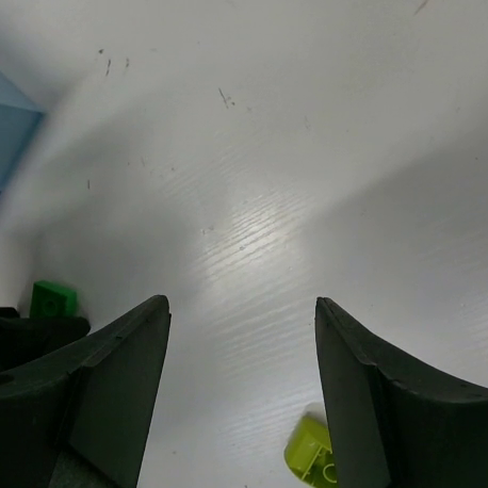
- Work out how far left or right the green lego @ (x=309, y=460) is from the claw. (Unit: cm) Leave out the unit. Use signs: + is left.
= -4.0
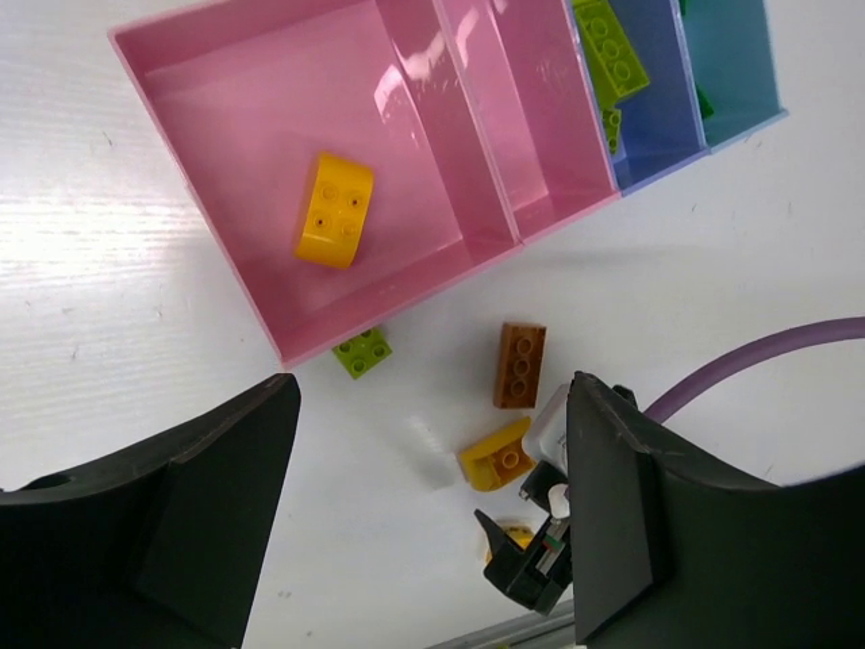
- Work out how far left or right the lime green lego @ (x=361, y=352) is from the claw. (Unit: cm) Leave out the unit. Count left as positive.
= 4.0
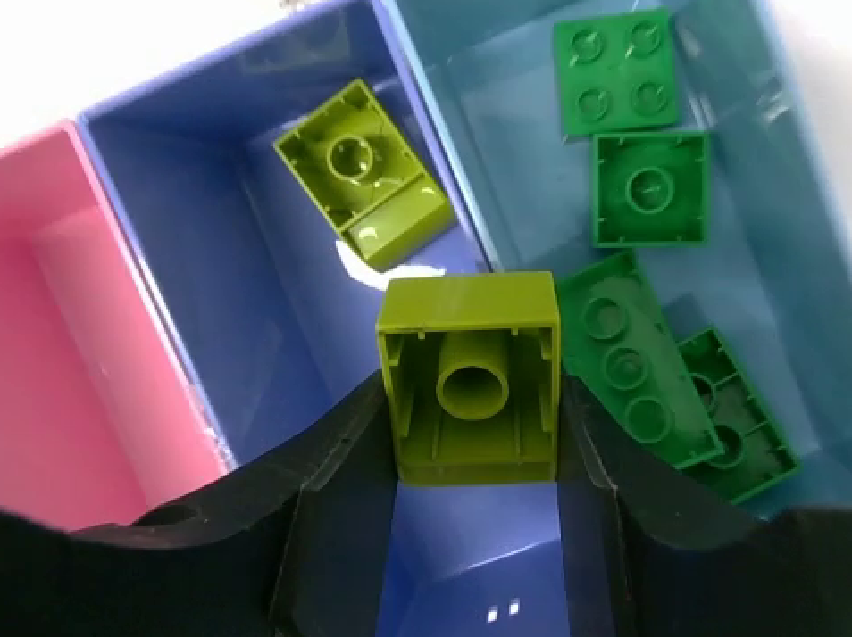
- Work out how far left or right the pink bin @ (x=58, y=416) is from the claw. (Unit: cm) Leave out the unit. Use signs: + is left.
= 13.2
